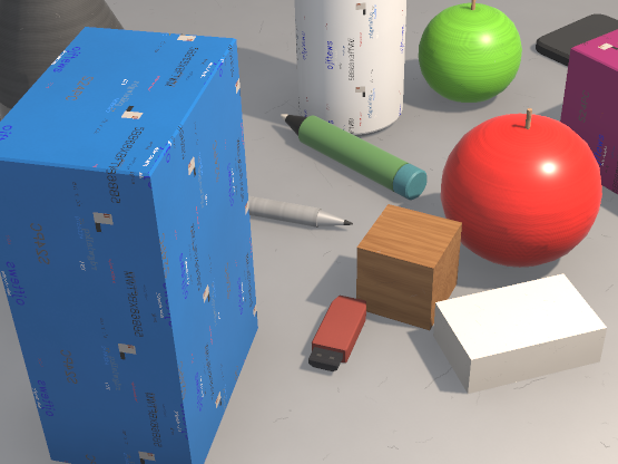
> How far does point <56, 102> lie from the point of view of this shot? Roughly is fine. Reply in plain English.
It's about 14 in away.
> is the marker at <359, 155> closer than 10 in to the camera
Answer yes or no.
No.
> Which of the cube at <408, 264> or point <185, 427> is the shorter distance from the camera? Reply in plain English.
Point <185, 427> is closer.
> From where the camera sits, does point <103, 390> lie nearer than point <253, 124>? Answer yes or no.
Yes.
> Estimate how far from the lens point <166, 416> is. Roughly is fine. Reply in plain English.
Somewhere near 16 in.
